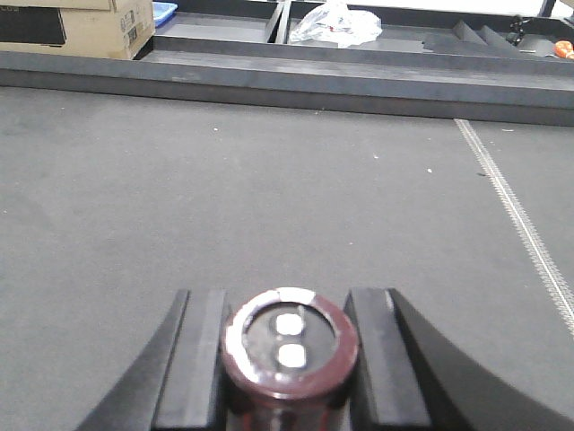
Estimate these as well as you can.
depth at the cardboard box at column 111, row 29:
881 millimetres
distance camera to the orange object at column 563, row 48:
1584 millimetres
